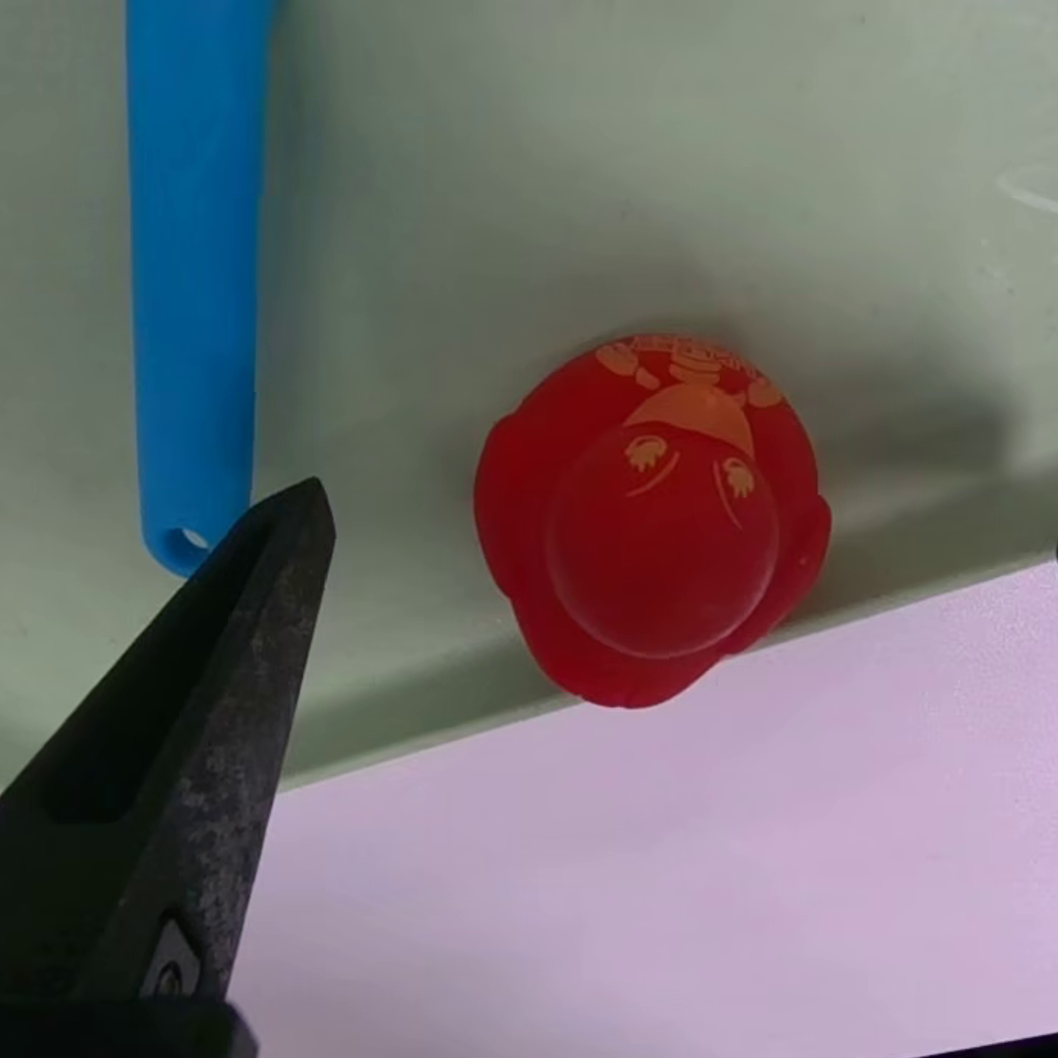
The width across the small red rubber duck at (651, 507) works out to 0.042 metres.
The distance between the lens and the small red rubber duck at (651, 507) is 0.107 metres.
